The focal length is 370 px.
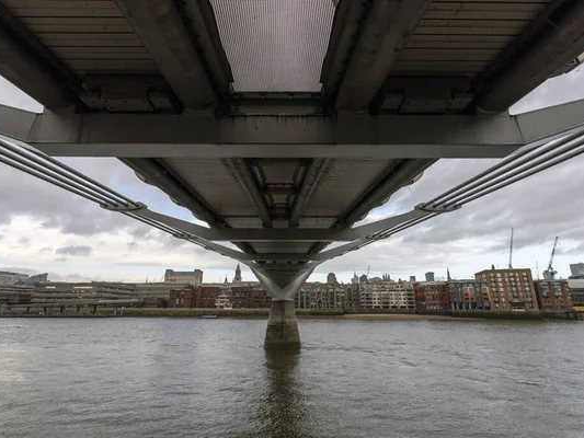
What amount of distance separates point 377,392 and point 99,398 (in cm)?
1154

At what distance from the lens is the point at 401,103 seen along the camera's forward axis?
547 cm

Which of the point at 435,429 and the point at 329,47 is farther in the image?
the point at 435,429

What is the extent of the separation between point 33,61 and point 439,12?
4.94 m

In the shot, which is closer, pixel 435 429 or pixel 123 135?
pixel 123 135

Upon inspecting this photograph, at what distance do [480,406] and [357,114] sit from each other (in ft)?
45.4

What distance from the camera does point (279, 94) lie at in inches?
240

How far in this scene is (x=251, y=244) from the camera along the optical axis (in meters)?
22.6

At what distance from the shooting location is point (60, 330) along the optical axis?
60.5 meters

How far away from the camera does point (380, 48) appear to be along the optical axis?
405 centimetres

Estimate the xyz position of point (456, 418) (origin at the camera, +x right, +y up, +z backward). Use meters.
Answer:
(5.50, -6.70, -12.72)

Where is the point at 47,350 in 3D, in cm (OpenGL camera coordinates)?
(-2049, -1106, -3073)

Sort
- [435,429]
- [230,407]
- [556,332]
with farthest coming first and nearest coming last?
[556,332], [230,407], [435,429]

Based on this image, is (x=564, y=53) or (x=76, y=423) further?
(x=76, y=423)

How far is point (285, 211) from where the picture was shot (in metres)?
15.5

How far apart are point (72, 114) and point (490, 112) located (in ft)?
20.9

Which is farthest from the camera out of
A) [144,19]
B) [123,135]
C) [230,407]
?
[230,407]

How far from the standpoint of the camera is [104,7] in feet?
12.8

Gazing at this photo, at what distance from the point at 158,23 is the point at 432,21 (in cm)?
296

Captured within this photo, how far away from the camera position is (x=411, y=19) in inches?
141

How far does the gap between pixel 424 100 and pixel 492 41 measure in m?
1.07

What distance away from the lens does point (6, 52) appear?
4.22 meters

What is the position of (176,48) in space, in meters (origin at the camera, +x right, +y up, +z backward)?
(-1.27, 1.88, -4.09)
